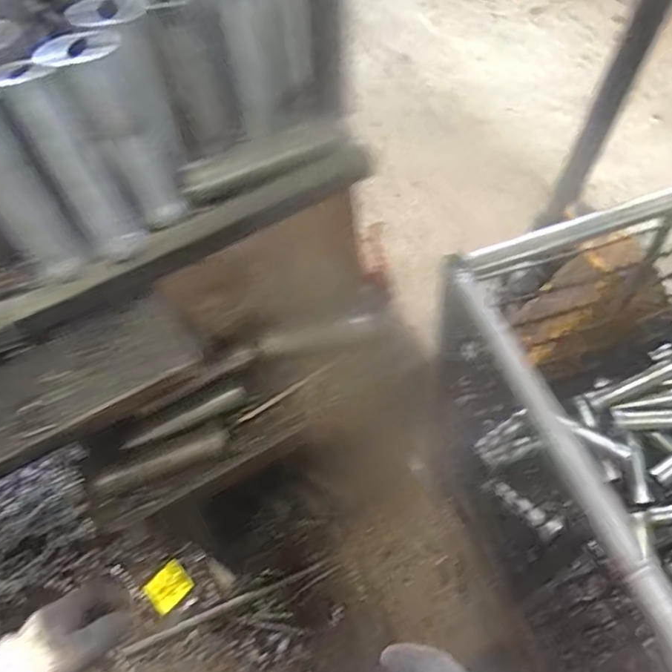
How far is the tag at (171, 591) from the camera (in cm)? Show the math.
Edges: (151, 604), (185, 570)
Real size ≈ 10.6 cm
Size in the image = sqrt((185 - 151)^2 + (604 - 570)^2) = 48 px
Focal length ≈ 560 px
Distance = focal length * real size / size in the image = 560 * 10.6 / 48 = 123.7 cm
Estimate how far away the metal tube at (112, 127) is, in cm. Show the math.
Edges: (60, 34), (186, 215)
Real size ≈ 21.4 cm
Size in the image = sqrt((186 - 60)^2 + (215 - 34)^2) = 221 px
Distance = focal length * real size / size in the image = 560 * 21.4 / 221 = 54.2 cm
